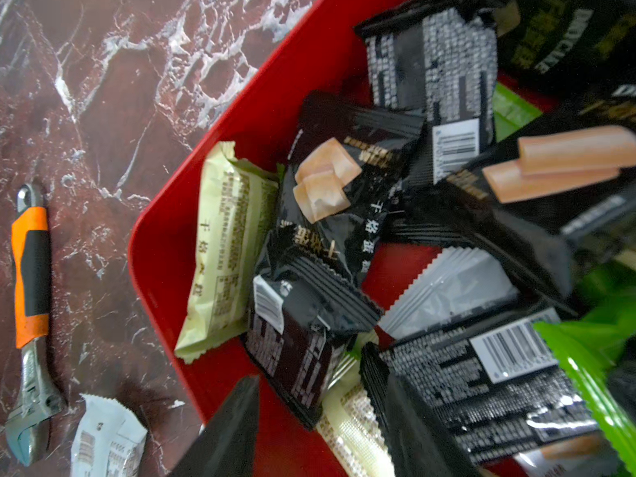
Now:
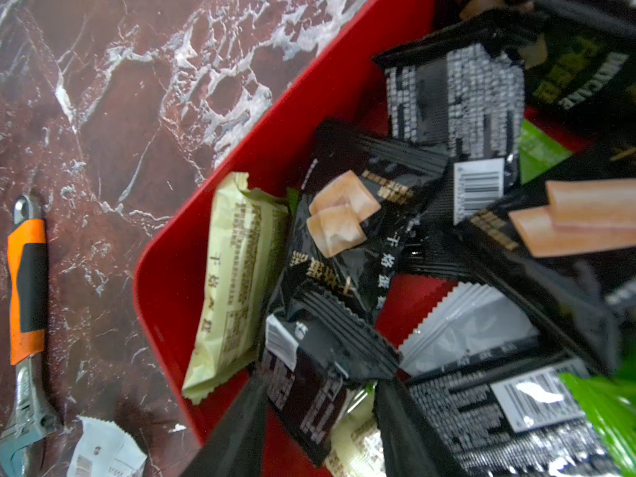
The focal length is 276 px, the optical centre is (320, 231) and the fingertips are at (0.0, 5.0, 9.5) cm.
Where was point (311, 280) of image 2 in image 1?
[297, 246]
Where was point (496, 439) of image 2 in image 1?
[475, 391]
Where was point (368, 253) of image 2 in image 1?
[352, 219]
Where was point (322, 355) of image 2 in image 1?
[307, 312]
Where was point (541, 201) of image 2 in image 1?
[513, 155]
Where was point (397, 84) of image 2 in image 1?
[376, 53]
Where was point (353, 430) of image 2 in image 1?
[343, 394]
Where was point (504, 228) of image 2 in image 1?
[477, 182]
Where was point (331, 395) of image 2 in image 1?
[317, 353]
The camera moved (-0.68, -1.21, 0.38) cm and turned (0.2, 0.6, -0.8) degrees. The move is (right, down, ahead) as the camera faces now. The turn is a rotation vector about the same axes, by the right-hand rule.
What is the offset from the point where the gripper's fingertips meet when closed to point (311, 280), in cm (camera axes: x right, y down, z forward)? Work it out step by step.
In image 1: (297, 246)
Lens distortion: small
With the camera's turn undone = (297, 246) rotated by (-0.2, -0.6, 0.8) degrees = (294, 247)
Disparity in y = 247 - 280 = -33 px
Pixels from centre = 247 - 231 = 16 px
Depth = (focal length * move down - pixels from centre * move ahead) / disparity = (276 * (-1.21) - 16 * 0.38) / (-33) = (-333.96 - 6.08) / (-33) = -340.04 / (-33) = 10.3 cm
Right of the camera = (x - centre x) * depth / focal length = (311 - 320) * 10.3 / 276 = -0.3 cm
Down from the camera = (y - centre y) * depth / focal length = (280 - 231) * 10.3 / 276 = 1.8 cm
Offset = (right, down, depth) - fingertips = (-0.3, 1.8, 10.3) - (0.0, 5.0, 9.5) = (-0.3, -3.2, 0.8) cm
Is that point where the fingertips would close? no
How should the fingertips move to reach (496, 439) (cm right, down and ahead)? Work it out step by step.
In image 1: (475, 391)
Lens distortion: small
With the camera's turn undone = (475, 391) rotated by (-0.2, -0.6, 0.8) degrees = (469, 393)
Disparity in y = 393 - 439 = -46 px
Pixels from centre = 393 - 231 = 162 px
Depth = (focal length * move down - pixels from centre * move ahead) / disparity = (276 * (-1.21) - 162 * 0.38) / (-46) = (-333.96 - 61.56) / (-46) = -395.52 / (-46) = 8.6 cm
Right of the camera ≈ 5.5 cm
Down from the camera ≈ 6.1 cm
Offset = (right, down, depth) - fingertips = (5.5, 6.1, 8.6) - (0.0, 5.0, 9.5) = (5.5, 1.1, -0.9) cm
Is that point where the fingertips would close? no
